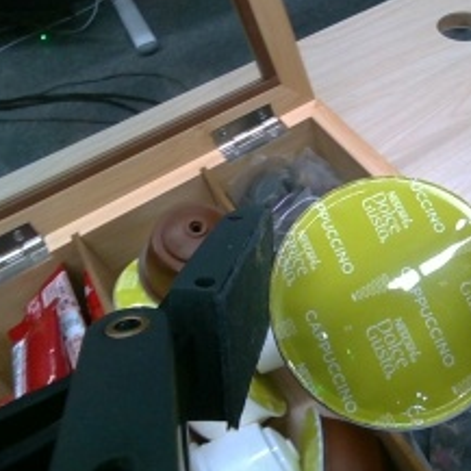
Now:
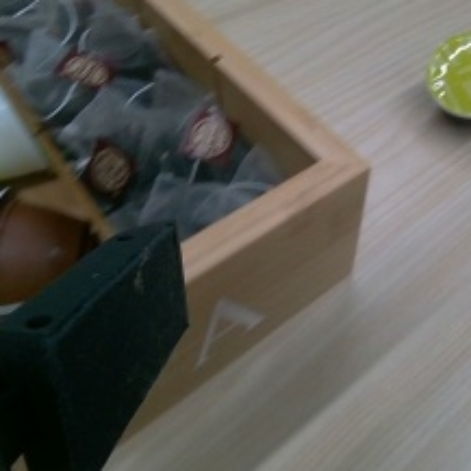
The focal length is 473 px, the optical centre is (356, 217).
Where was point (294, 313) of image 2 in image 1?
out of view
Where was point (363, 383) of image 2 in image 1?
out of view
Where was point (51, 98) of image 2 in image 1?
hidden
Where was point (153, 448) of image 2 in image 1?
out of view
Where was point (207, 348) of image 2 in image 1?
out of view
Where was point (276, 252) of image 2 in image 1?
out of view
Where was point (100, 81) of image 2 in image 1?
hidden
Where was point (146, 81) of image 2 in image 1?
hidden
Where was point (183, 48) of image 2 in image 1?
hidden
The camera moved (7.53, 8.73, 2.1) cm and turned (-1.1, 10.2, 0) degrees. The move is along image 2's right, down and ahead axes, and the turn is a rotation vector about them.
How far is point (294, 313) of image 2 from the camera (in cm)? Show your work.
Match in image 1: out of view, so can't triangulate
Estimated depth ≈ 20.1 cm
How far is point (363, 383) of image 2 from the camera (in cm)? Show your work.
Match in image 1: out of view, so can't triangulate
Estimated depth ≈ 19.0 cm
